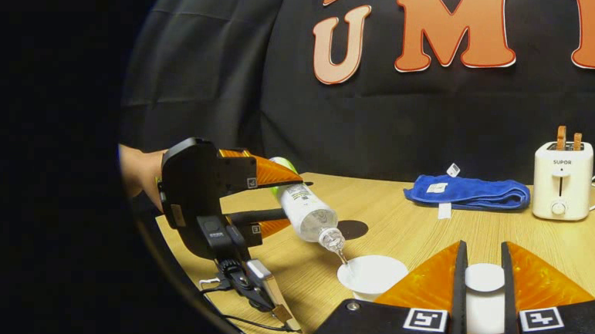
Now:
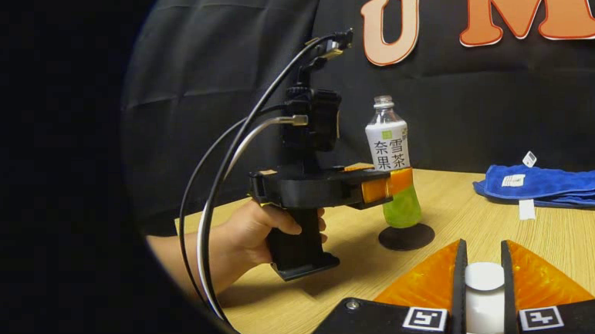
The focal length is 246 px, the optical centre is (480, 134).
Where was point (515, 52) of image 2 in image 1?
[441, 77]
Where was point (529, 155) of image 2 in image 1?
[453, 166]
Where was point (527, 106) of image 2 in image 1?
[448, 124]
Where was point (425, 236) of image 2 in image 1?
[361, 231]
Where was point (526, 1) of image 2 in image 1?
[453, 32]
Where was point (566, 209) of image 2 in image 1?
[477, 211]
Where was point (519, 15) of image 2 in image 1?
[445, 44]
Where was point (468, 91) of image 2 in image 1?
[400, 110]
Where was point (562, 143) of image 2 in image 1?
[478, 155]
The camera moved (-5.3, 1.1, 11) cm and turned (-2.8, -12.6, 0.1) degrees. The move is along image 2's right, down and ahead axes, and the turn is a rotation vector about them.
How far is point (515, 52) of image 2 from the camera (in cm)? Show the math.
In image 1: (441, 77)
Lens distortion: too large to triangulate
Estimated depth ≈ 58.5 cm
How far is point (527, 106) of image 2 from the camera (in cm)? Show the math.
In image 1: (448, 124)
Lens distortion: small
With the camera's turn undone = (448, 124) rotated by (2.8, 12.6, -0.1) degrees = (502, 112)
Parallax in x = 502 − 527 = -25 px
Pixels from centre = 502 − 480 = 22 px
Depth = (focal length × move right − pixels from centre × move ahead) / parallax = (246 × (-5.3) − 22 × 11) / (-25) = (-1303.8 − 242) / (-25) = -1545.8 / (-25) = 61.8 cm
